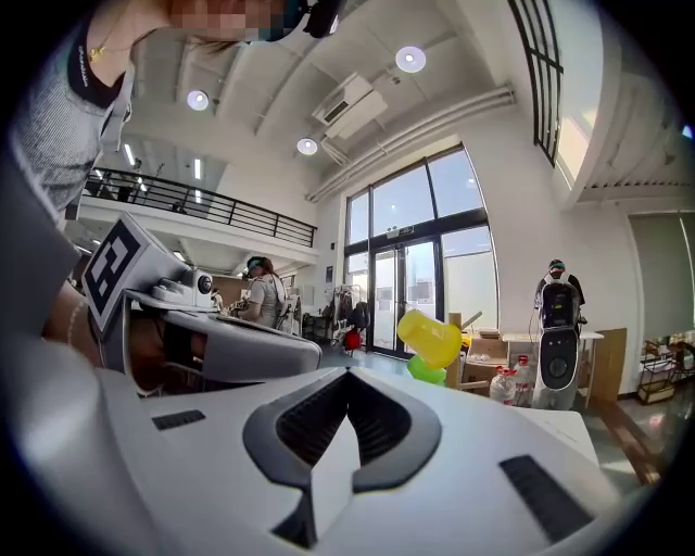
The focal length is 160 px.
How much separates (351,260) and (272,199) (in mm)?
2987

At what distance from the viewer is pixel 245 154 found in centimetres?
360.9

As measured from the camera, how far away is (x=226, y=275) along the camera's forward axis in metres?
6.364

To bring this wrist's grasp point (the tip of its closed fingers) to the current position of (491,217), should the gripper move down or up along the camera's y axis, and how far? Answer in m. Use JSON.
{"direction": "up", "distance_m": 1.039}

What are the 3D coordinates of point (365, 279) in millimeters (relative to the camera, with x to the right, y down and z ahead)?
(386, -8, 3944)

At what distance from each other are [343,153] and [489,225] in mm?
4332

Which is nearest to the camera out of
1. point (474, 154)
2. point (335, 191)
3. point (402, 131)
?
point (474, 154)

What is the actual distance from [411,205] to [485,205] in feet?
5.164

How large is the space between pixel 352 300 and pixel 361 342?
1045 millimetres

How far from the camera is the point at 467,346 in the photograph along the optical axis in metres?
1.969

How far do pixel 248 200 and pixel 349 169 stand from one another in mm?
2911

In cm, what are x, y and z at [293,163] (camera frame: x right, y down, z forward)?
(-188.4, -394.6, 470.0)

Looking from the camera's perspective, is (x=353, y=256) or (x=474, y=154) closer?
(x=474, y=154)

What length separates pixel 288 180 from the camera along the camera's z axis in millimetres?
4648

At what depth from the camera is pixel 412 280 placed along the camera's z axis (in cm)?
313.8

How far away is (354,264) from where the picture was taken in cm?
427.7

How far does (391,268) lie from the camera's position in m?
3.503

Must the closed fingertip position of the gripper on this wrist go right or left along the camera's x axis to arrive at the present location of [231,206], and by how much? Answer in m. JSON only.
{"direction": "left", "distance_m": 3.040}

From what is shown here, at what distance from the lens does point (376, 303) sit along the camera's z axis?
367.0cm

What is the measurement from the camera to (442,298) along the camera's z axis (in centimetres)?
264.9

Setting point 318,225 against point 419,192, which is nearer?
point 419,192

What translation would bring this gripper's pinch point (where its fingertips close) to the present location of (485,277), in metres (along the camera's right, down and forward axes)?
(2.216, -0.094, 2.099)

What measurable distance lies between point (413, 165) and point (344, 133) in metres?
1.904

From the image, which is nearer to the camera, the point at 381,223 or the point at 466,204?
the point at 466,204

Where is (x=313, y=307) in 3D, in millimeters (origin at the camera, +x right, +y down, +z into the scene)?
(-1071, 827, 4744)

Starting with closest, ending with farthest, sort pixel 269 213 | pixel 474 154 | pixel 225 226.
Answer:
pixel 474 154 < pixel 225 226 < pixel 269 213

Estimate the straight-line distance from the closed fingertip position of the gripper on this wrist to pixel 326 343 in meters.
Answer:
4.280
